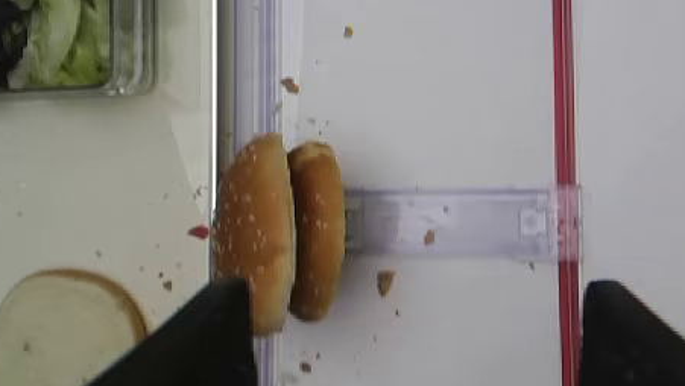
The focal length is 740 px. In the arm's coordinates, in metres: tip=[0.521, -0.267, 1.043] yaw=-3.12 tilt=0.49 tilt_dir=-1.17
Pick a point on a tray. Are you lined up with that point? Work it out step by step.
Tray: at (99, 186)
Going straight down, the gripper lands at: (516, 235)
Error right in the image: about -0.234 m
Error up in the image: about 0.026 m
Image right, in the arm's axes = (cos(yaw), sin(yaw)) = (cos(-3.12), sin(-3.12)) = (-1.000, -0.022)
Image up, in the arm's axes = (-sin(yaw), cos(yaw)) = (0.022, -1.000)
Move = error right * image right + error up * image up = -0.234 * (-1.000, -0.022) + 0.026 * (0.022, -1.000) = (0.235, -0.021) m
Goal = tip + move = (0.521, -0.267) + (0.235, -0.021) = (0.756, -0.288) m
Length of the move = sqrt(0.235^2 + (-0.021)^2) = 0.236 m
Lined up (within 0.02 m)? 0.236 >= 0.02, so no
